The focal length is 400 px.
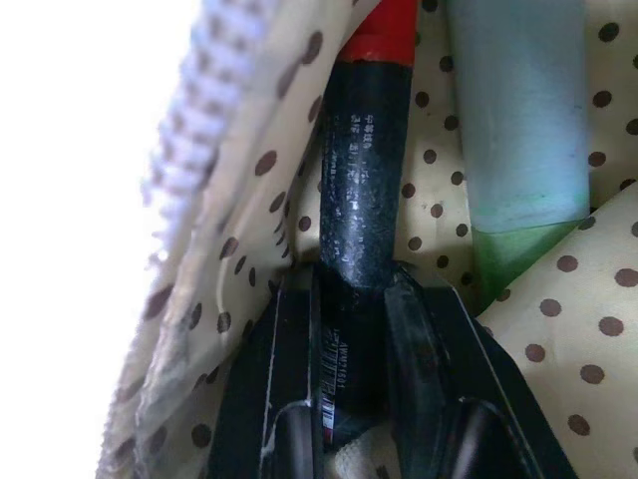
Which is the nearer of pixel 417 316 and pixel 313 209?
pixel 417 316

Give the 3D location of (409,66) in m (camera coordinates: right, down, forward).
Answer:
(0.019, -0.034, 0.078)

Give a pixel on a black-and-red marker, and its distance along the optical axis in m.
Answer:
(364, 191), 0.080 m

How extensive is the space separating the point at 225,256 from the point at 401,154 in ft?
0.135

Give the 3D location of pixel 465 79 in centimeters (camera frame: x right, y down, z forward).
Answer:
(3.5, -3.7, 9.1)

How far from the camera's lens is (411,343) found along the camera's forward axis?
0.068m

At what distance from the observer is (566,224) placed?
0.091 m

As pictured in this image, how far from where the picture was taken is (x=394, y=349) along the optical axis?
7.1 cm

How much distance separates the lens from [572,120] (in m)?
0.090

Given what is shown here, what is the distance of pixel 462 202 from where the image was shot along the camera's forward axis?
0.103 m

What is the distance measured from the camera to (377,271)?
0.083 meters

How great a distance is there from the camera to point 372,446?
9.2 centimetres

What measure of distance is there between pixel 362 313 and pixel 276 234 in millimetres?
26

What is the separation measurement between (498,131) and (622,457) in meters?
0.072

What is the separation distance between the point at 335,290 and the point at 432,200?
1.49 inches

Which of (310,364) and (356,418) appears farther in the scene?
(356,418)

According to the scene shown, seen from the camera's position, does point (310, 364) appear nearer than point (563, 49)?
Yes

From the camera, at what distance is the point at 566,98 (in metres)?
0.090
